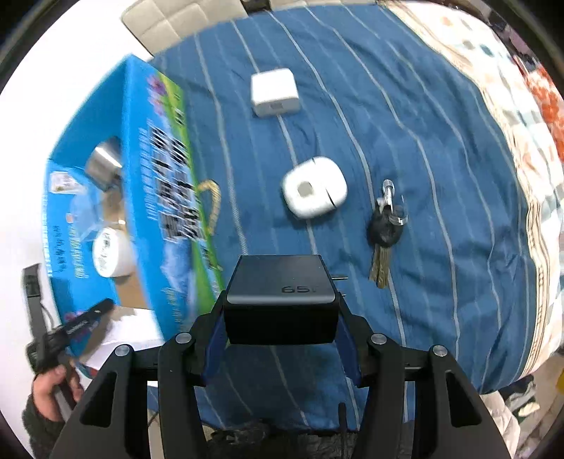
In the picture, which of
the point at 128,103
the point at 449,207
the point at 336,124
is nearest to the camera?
the point at 128,103

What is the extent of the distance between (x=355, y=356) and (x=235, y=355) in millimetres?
218

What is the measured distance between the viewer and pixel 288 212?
0.23 meters

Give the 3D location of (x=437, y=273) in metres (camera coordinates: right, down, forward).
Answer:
(0.161, 0.034, 0.171)

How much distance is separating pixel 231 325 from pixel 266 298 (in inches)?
0.88

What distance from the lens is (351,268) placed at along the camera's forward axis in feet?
0.67

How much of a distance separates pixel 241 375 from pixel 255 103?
33.6cm

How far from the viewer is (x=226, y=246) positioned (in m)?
0.24

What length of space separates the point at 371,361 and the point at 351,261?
0.486 feet

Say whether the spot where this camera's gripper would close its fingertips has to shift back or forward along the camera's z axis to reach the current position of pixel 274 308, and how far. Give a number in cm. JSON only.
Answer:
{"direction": "back", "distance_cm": 3.6}

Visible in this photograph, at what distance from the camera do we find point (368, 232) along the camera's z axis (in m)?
0.20

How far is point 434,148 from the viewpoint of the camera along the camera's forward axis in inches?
6.89

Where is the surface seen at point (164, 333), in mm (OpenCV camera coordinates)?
(-83, 69, 134)

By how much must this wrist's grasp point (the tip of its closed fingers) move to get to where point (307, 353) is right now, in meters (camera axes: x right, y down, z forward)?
(0.033, 0.091, 0.090)

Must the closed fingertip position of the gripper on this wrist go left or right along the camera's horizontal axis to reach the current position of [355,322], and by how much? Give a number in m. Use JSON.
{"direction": "right", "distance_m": 0.033}

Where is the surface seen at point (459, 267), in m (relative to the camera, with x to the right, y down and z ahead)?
(0.188, 0.029, 0.162)

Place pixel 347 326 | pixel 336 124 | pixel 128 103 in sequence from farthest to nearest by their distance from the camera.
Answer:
pixel 336 124, pixel 128 103, pixel 347 326

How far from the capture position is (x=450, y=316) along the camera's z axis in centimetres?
16.5

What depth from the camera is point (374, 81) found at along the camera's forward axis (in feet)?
0.64

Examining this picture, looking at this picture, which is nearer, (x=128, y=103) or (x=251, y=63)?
(x=128, y=103)

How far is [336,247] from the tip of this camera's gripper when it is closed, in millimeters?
103

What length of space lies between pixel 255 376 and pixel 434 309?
0.23 m

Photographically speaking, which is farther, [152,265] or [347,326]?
[152,265]

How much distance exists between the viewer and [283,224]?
8.90 inches

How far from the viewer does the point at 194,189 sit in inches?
9.51

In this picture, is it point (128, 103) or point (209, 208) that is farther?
point (209, 208)

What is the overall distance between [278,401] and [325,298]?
8.97 inches
